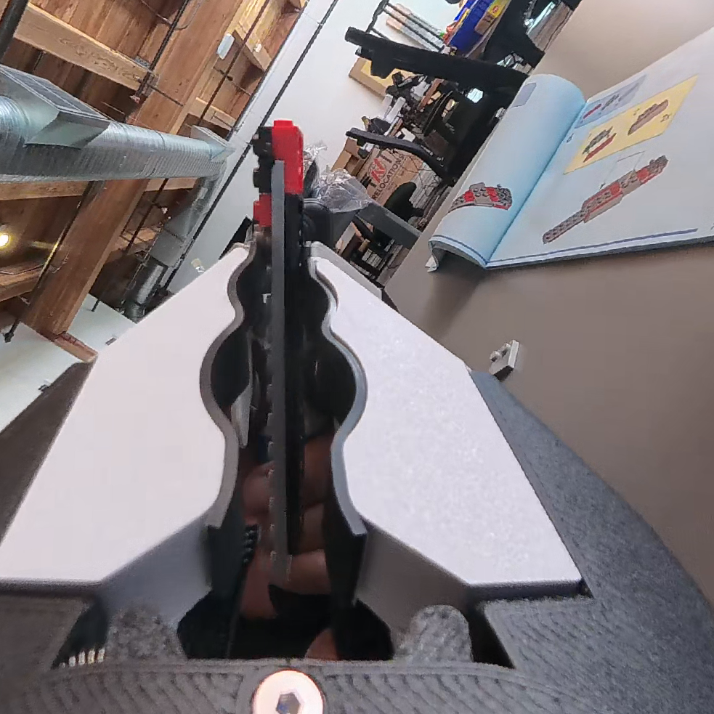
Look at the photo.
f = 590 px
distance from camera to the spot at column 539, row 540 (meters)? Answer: ~0.075 meters
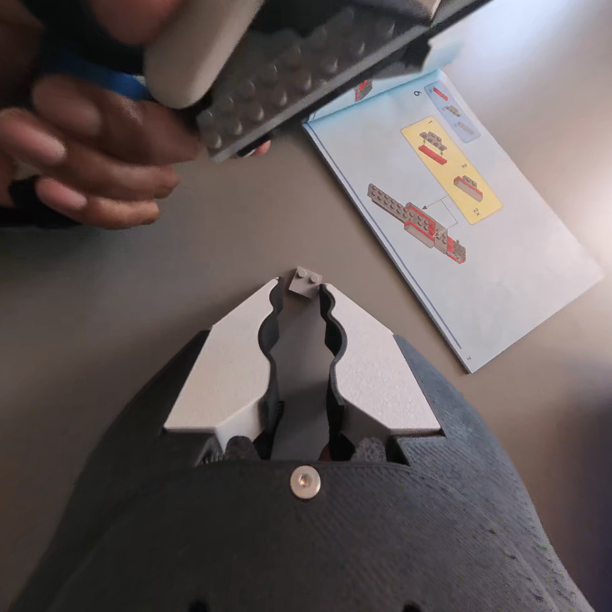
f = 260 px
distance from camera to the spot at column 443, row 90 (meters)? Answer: ~0.199 meters
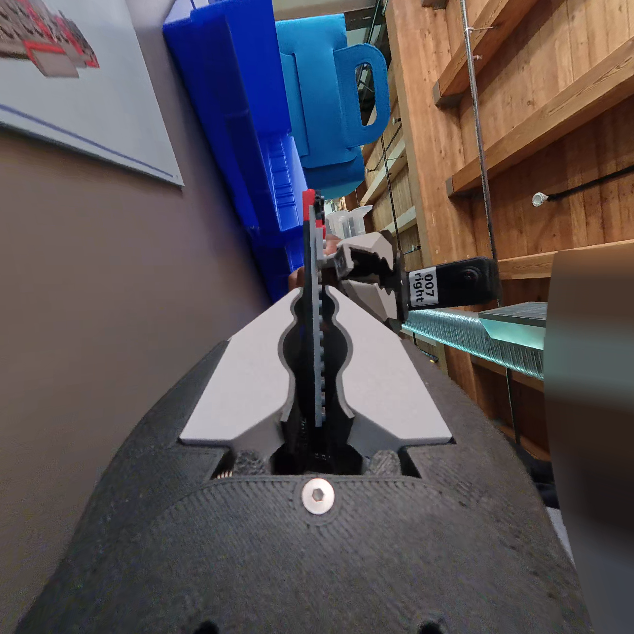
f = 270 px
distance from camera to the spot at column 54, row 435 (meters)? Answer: ~0.065 meters
